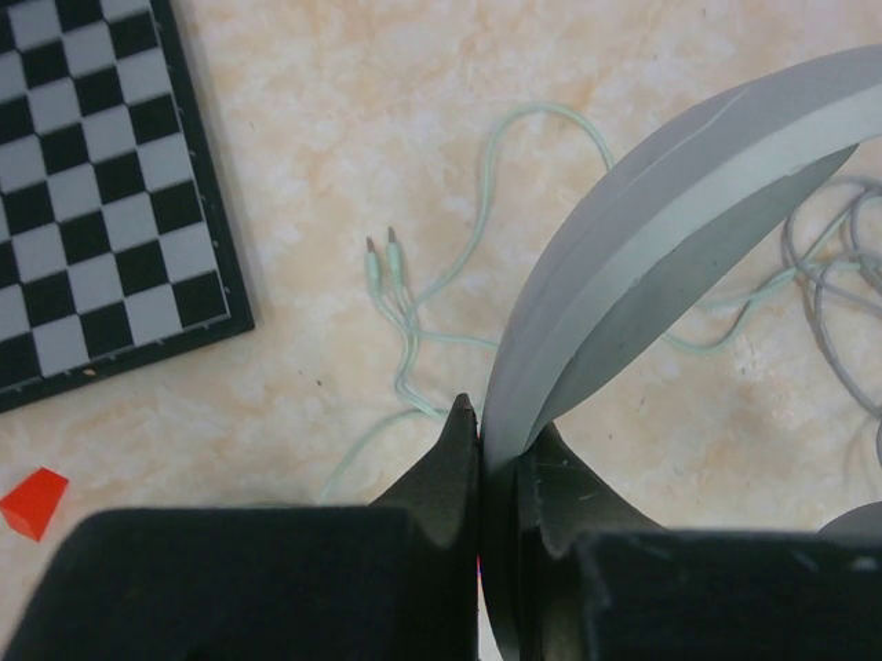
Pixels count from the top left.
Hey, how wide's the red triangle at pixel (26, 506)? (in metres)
0.03 metres.

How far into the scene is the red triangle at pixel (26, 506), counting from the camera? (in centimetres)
42 centimetres.

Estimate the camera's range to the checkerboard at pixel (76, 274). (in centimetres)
43 centimetres.

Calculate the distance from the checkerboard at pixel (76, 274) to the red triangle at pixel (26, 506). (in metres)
0.17 metres.

